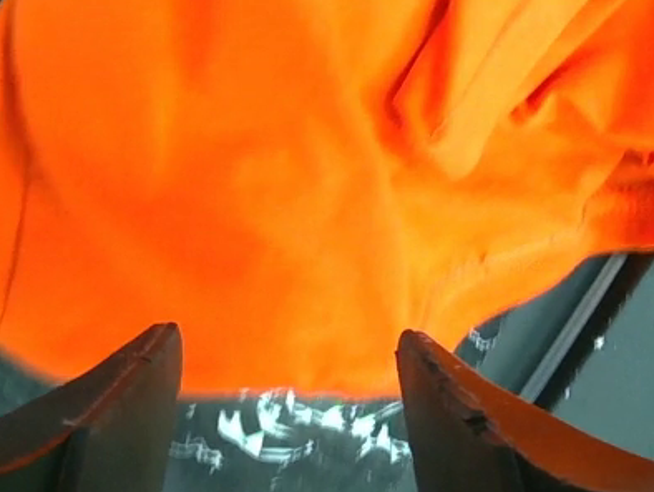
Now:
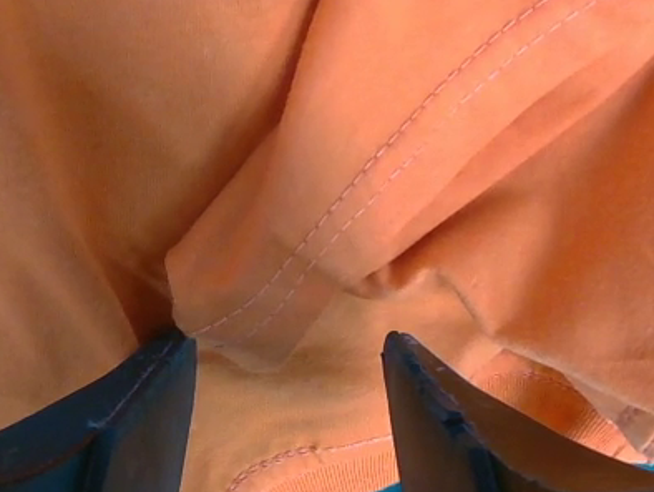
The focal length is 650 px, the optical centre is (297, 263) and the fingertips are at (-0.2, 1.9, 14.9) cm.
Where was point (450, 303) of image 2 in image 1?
[572, 115]
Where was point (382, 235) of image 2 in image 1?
[516, 81]
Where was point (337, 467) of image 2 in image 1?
[500, 276]
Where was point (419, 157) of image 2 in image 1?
[535, 21]
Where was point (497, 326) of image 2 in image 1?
[606, 125]
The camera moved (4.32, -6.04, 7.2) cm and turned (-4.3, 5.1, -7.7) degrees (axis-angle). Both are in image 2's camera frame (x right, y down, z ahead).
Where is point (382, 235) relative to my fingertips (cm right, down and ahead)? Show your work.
Same point in image 1: (516, 81)
Lens distortion: small
Corrected for the turn = (516, 81) rotated by (4.3, -5.1, 7.7) degrees = (483, 60)
Disparity in y = 60 - 235 = -175 px
Pixels from centre = 60 - 263 = -203 px
Depth = (focal length * move down - pixels from centre * move ahead) / disparity = (650 * (-6.04) - (-203) * 7.2) / (-175) = (-3926 - (-1461.6)) / (-175) = -2464.4 / (-175) = 14.1 cm
Right of the camera = (x - centre x) * depth / focal length = (382 - 297) * 14.1 / 650 = 1.8 cm
Down from the camera = (y - centre y) * depth / focal length = (235 - 263) * 14.1 / 650 = -0.6 cm
From the fingertips = (right, down, depth) - fingertips = (1.8, -0.6, 14.1) - (-0.2, 1.9, 14.9) = (2.0, -2.5, -0.8) cm
If I closed now, would that point be between the fingertips? no
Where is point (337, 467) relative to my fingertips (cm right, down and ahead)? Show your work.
Same point in image 1: (500, 276)
Lens distortion: small
Corrected for the turn = (500, 276) rotated by (4.3, -5.1, 7.7) degrees = (438, 250)
Disparity in y = 250 - 467 = -217 px
Pixels from centre = 250 - 263 = -13 px
Depth = (focal length * move down - pixels from centre * move ahead) / disparity = (650 * (-6.04) - (-13) * 7.2) / (-217) = (-3926 - (-93.6)) / (-217) = -3832.4 / (-217) = 17.7 cm
Right of the camera = (x - centre x) * depth / focal length = (337 - 297) * 17.7 / 650 = 1.1 cm
Down from the camera = (y - centre y) * depth / focal length = (467 - 263) * 17.7 / 650 = 5.6 cm
From the fingertips = (right, down, depth) - fingertips = (1.1, 5.6, 17.7) - (-0.2, 1.9, 14.9) = (1.3, 3.7, 2.8) cm
If I closed now, would that point be between the fingertips? no
